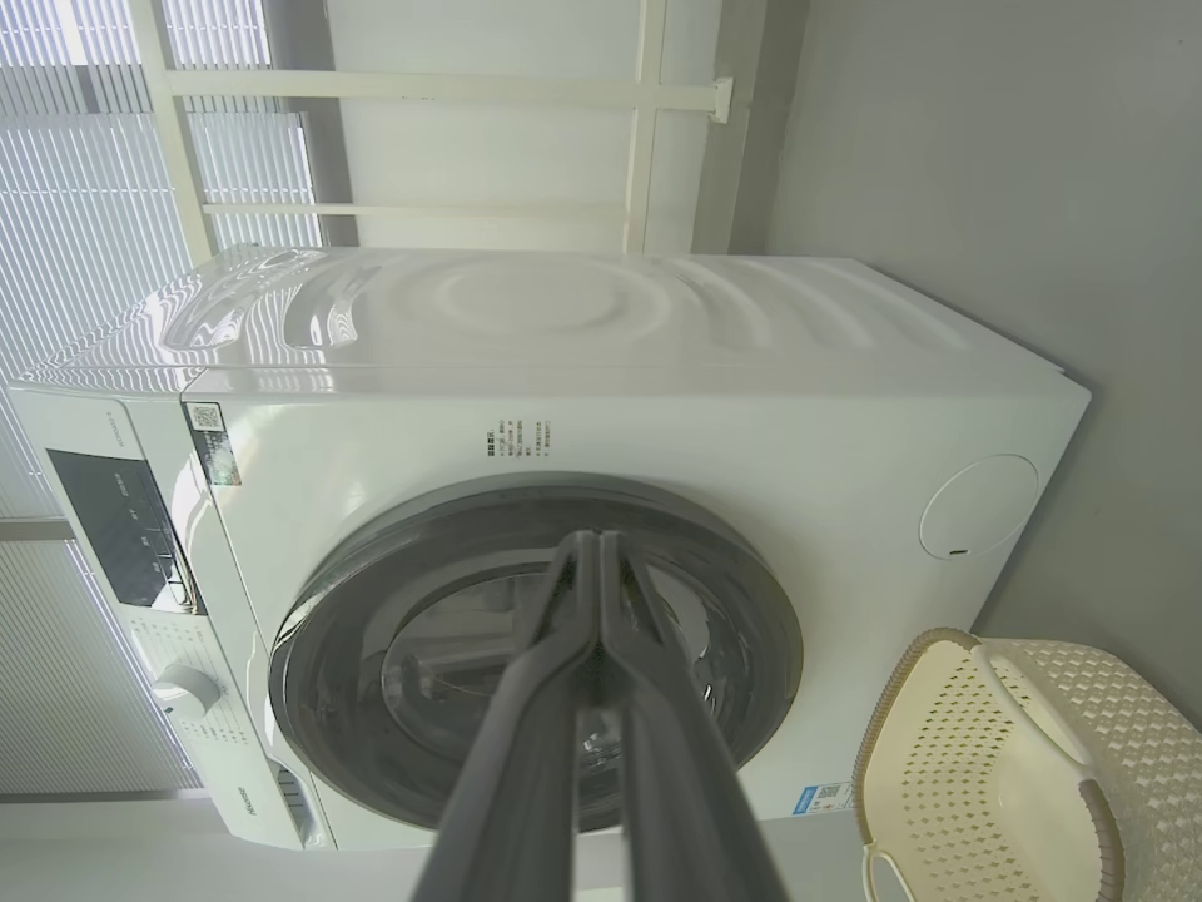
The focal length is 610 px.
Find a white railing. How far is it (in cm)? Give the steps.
Pixel: (640, 95)
Opposite edges: (157, 132), (654, 132)
Size in pixels = 654 - 157 = 497 px
True size ≈ 82.9 cm
Depth = focal length × true size / size in pixels = 610 × 82.9 / 497 = 101.7 cm
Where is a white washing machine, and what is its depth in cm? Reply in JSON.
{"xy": [334, 436], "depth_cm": 42.6}
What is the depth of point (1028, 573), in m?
0.550
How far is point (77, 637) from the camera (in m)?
1.518
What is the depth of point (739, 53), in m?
1.007
